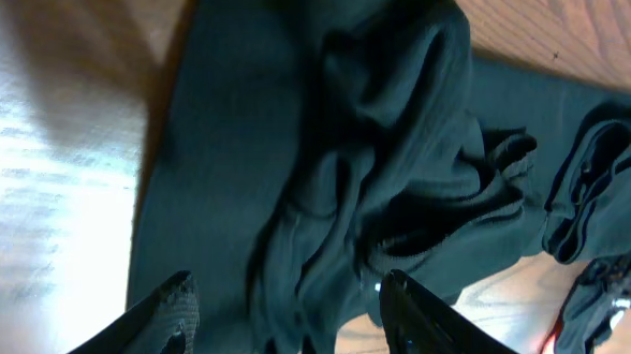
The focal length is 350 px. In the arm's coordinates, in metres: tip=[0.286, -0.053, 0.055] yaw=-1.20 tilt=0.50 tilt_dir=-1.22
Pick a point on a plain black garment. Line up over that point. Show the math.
Plain black garment: pixel (240, 144)
Spot straight below the gripper: (219, 190)
Error right in the picture: about 0.011 m
Error up in the picture: about 0.017 m
Picture right, in the arm's axes = (cos(yaw), sin(yaw)) = (cos(-1.20), sin(-1.20)) = (0.362, -0.932)
Picture up, in the arm's axes = (-sin(yaw), cos(yaw)) = (0.932, 0.362)
Move = error right * picture right + error up * picture up = 0.011 * (0.362, -0.932) + 0.017 * (0.932, 0.362) = (0.020, -0.004) m
New position = tip + move = (0.286, -0.053) + (0.020, -0.004) = (0.306, -0.057) m
Distance to move = sqrt(0.020^2 + (-0.004)^2) = 0.02040 m
Lined up to begin with (within 0.02 m)? 0.02040 >= 0.02, so no
